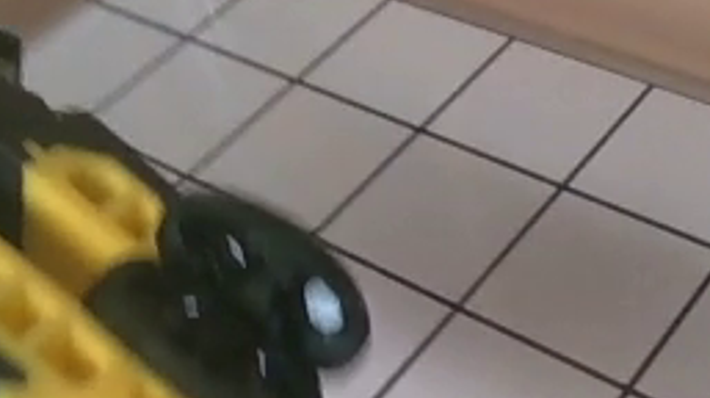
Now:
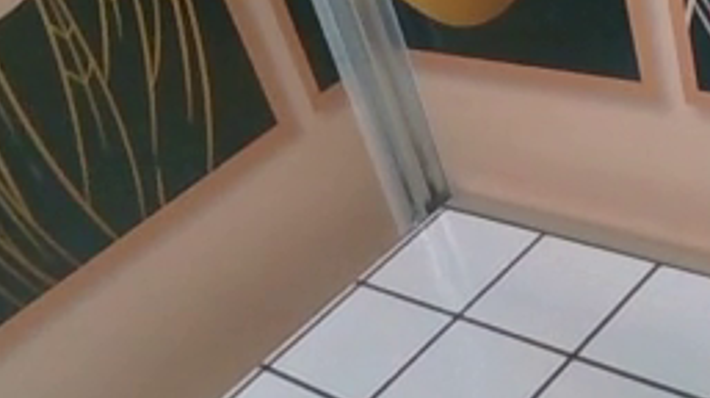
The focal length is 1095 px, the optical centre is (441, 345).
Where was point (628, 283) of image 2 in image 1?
[359, 14]
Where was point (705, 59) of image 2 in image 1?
out of view
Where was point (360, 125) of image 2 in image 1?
out of view
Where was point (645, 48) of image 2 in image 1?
out of view
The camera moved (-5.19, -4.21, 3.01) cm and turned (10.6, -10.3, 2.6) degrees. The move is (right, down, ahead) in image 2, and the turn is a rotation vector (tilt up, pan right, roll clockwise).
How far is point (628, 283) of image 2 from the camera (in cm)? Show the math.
Same point in image 1: (359, 14)
Lens distortion: small
Without the rotation = (359, 14) rotated by (-10.6, 10.3, -2.6) degrees = (546, 225)
Shift in x = 546 - 628 = -82 px
Pixels from centre = 546 - 441 = 105 px
Depth = (focal length · move right - pixels from centre · move ahead) / shift = (1095 · (-5.19) - 105 · 3.01) / (-82) = (-5683.05 - 316.05) / (-82) = -5999.1 / (-82) = 73.2 cm
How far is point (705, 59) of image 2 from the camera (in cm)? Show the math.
Same point in image 1: out of view, so can't triangulate
Depth ≈ 64.8 cm
